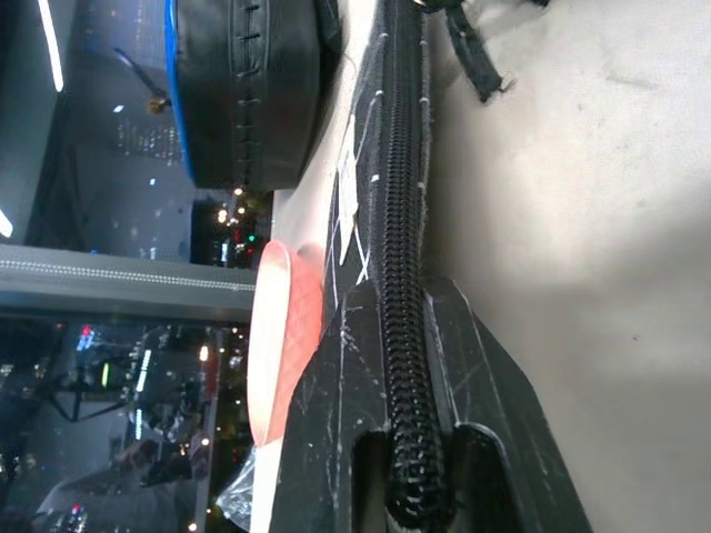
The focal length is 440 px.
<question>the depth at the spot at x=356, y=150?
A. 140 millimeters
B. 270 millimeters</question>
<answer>A.</answer>
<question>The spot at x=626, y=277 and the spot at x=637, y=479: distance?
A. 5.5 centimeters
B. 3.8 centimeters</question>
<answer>B.</answer>
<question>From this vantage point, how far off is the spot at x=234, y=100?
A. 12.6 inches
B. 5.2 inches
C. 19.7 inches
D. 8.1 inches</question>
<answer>A.</answer>
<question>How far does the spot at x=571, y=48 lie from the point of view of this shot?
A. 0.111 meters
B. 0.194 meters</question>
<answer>A.</answer>
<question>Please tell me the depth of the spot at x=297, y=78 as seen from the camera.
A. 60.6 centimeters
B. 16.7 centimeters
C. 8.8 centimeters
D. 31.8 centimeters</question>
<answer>D.</answer>
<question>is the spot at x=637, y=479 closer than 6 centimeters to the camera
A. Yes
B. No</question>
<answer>B.</answer>
